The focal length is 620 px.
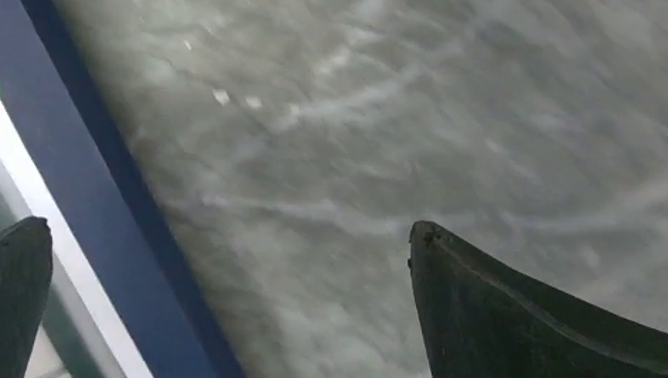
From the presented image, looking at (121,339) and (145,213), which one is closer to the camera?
(145,213)

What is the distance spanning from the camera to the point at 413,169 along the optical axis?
0.201 meters

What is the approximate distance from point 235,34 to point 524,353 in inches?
5.10

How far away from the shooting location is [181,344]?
0.204 meters

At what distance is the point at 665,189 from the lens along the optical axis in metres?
0.206

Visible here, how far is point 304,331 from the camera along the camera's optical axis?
22.1 centimetres

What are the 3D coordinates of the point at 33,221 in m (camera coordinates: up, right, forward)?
(-0.008, -0.068, 0.132)

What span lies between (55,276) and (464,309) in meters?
0.153

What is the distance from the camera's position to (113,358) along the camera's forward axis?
8.58 inches

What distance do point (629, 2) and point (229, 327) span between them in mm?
163

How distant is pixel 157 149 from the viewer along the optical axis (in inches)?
7.73

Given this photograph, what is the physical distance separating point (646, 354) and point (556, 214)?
0.136 metres

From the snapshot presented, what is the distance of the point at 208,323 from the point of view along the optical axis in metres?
0.213

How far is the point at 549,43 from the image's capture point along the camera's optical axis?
18.9 cm

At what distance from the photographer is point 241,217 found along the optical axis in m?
0.205

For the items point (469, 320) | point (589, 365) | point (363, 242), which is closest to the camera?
point (589, 365)

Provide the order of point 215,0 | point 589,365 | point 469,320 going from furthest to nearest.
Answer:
point 215,0
point 469,320
point 589,365

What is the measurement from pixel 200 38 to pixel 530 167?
0.111 m

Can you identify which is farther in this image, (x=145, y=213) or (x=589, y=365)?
(x=145, y=213)

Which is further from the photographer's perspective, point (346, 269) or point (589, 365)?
point (346, 269)

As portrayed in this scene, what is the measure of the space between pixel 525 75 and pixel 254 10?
84 mm

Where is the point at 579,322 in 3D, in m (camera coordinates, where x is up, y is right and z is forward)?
(-0.018, 0.034, 0.092)

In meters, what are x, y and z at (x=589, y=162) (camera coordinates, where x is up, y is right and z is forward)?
(0.009, 0.078, 0.202)
